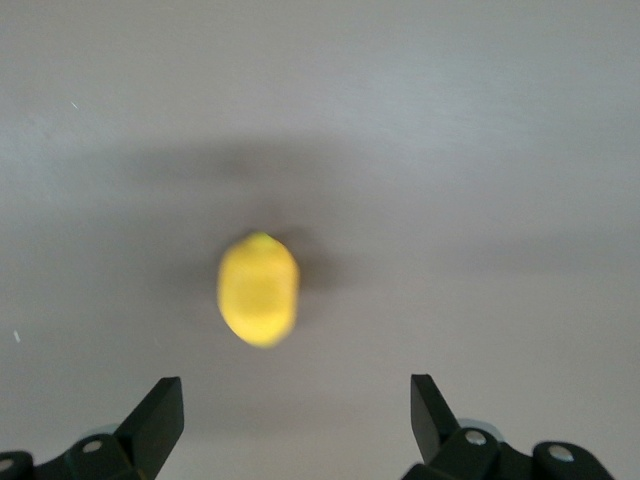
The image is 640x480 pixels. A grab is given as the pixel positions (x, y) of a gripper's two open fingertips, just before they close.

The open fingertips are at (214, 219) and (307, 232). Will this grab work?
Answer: No

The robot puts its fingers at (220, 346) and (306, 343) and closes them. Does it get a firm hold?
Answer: No

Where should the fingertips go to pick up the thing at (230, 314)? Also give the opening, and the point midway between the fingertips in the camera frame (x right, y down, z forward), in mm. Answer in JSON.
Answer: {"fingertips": [[214, 285], [309, 290]], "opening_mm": 76, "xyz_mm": [-49, 37, 311]}

